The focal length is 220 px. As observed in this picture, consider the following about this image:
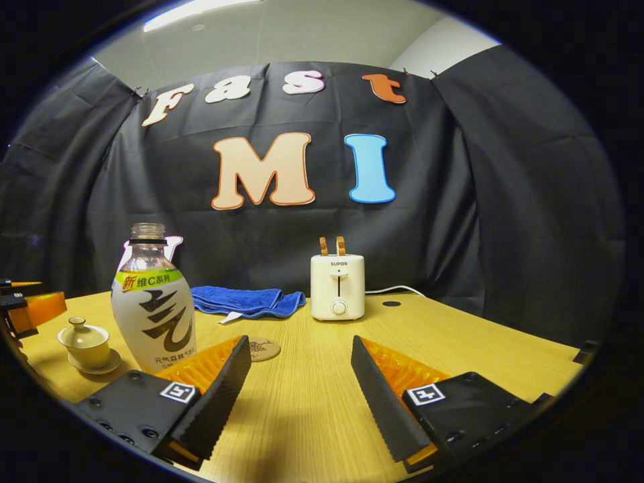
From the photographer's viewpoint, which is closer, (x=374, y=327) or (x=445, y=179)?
(x=374, y=327)

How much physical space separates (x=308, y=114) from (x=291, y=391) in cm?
96.7

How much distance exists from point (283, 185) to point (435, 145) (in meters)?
0.635

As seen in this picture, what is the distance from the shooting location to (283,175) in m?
0.735

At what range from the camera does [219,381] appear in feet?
0.245

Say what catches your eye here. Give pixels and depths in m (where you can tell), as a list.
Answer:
- coaster (264,349): 0.323 m
- water bottle (153,305)

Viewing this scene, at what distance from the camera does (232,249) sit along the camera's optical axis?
72.3 centimetres

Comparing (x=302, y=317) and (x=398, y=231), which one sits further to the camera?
(x=398, y=231)

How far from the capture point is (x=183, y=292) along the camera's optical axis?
0.137m

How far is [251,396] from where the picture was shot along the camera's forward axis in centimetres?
18.4

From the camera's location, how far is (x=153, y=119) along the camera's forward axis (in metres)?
0.658

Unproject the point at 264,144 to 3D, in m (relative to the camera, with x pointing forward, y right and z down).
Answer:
(0.732, -0.216, -0.429)

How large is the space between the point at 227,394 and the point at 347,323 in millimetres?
422

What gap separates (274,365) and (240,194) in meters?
0.656

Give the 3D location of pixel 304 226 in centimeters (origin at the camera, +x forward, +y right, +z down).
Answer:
(73.5, -6.1, -5.9)

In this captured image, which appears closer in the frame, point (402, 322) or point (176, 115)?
point (402, 322)

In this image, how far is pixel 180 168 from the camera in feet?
2.263

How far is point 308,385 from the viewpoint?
0.723 ft
